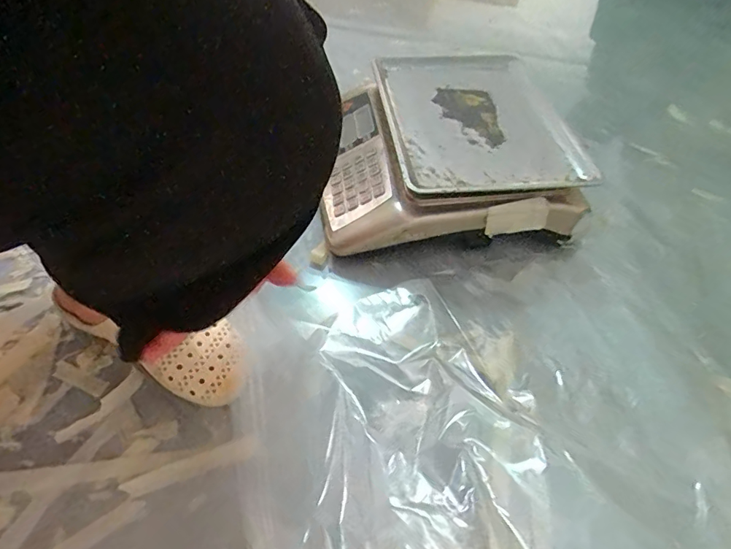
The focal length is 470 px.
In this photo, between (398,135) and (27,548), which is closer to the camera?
(27,548)

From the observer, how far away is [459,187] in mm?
553

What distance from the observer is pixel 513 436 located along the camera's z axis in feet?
1.36

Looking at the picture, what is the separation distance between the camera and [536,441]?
0.41 m

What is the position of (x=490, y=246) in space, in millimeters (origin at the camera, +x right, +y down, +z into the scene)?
(162, -36, 615)

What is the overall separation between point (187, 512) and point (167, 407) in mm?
108

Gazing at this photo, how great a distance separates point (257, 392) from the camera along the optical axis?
47.9 centimetres

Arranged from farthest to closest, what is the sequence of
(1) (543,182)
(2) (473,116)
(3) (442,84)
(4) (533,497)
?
1. (3) (442,84)
2. (2) (473,116)
3. (1) (543,182)
4. (4) (533,497)

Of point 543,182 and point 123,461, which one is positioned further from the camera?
point 543,182

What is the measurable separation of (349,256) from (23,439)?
38.8cm

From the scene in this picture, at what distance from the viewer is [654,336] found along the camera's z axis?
1.824 ft

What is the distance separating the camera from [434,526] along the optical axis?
38.5 cm

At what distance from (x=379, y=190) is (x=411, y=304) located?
0.15 metres

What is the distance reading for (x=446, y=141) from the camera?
63.8cm

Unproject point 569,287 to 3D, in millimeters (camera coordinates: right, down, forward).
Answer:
(265, 17, 617)

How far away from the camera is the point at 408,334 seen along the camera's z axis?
54.4 centimetres

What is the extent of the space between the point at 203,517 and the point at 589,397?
394 millimetres

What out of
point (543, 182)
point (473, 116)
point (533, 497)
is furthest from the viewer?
point (473, 116)

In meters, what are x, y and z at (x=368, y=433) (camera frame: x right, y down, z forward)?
(0.002, 0.152, 0.456)

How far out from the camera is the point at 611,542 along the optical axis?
35.9 cm

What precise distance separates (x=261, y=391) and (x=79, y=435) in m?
0.18

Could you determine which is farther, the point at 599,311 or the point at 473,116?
the point at 473,116

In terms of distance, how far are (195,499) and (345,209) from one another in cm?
36.7
